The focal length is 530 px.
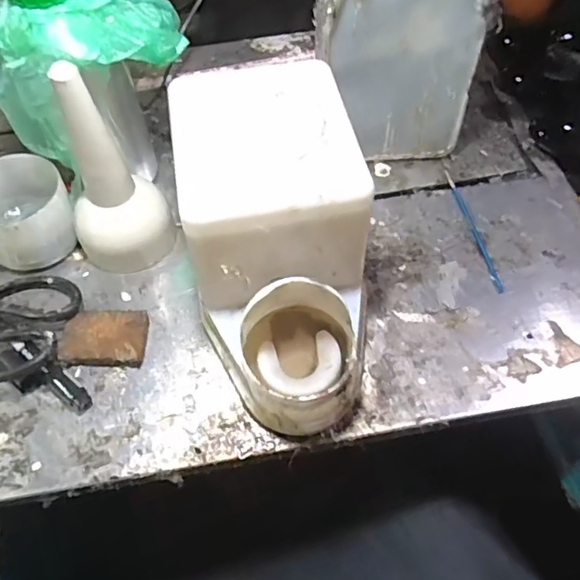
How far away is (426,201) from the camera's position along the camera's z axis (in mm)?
549

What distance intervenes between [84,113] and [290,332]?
23.3cm

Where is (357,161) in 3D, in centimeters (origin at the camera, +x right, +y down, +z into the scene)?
(4.7, -8.9, 36.6)

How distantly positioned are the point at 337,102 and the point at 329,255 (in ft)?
0.38

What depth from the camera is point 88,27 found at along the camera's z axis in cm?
40.3

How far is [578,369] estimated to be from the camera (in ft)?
1.47

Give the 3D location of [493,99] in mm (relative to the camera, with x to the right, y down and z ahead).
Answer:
(245, -228, 634)

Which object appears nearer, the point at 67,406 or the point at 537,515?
the point at 67,406

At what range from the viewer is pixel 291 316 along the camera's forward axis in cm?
44.9

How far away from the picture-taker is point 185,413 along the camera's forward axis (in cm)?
43.1

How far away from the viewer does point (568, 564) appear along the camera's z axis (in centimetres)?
108.7

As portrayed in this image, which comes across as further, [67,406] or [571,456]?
[571,456]

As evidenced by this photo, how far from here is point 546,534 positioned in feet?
3.62

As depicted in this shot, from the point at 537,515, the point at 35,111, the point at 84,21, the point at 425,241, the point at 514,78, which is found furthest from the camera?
the point at 537,515

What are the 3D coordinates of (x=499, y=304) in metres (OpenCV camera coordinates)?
(0.189, 0.013, 0.477)

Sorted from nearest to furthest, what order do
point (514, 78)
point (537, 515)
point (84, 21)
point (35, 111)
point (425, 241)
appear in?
point (84, 21) < point (35, 111) < point (425, 241) < point (514, 78) < point (537, 515)

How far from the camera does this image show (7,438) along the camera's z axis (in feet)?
1.38

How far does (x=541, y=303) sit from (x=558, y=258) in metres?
0.06

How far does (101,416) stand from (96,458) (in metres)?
0.03

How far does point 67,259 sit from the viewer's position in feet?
1.68

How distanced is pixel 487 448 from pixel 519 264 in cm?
77.5

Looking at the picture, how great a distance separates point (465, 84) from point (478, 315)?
22.1 cm

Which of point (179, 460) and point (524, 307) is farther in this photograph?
point (524, 307)
